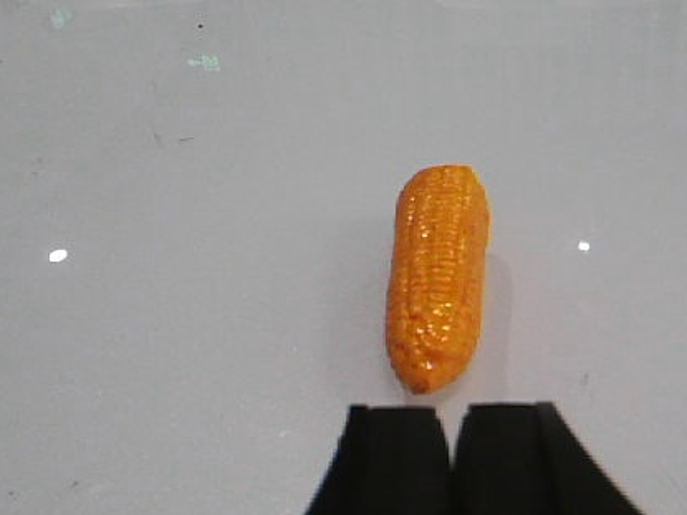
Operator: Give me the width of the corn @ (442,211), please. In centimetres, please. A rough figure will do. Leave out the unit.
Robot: 4
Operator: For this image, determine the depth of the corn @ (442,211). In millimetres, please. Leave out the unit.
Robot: 360
